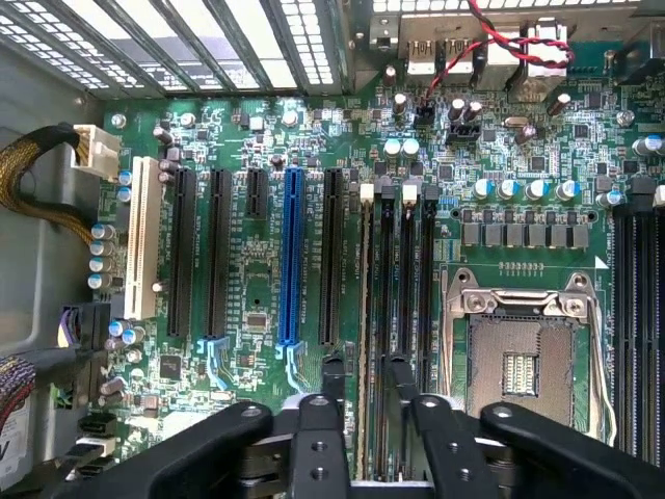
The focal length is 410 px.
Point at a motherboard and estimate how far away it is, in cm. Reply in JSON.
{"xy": [281, 236], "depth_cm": 22.0}
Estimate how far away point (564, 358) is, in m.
0.198
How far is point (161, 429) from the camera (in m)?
0.221
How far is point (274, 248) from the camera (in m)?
0.220
